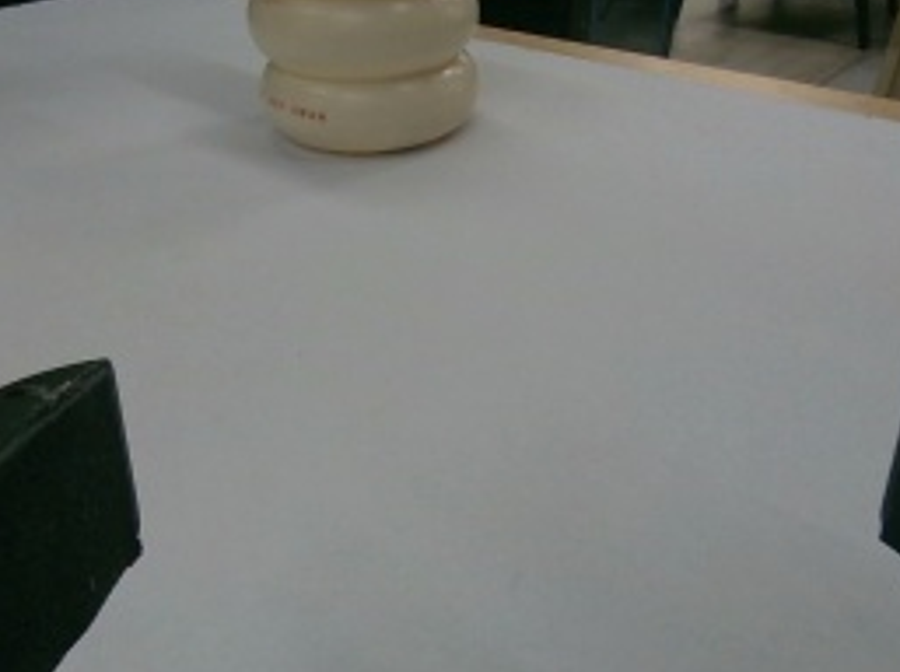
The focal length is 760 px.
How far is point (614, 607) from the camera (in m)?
0.16
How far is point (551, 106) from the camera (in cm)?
39.3
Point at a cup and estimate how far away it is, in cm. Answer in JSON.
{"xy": [358, 50], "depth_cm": 31.2}
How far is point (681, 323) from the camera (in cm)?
23.5
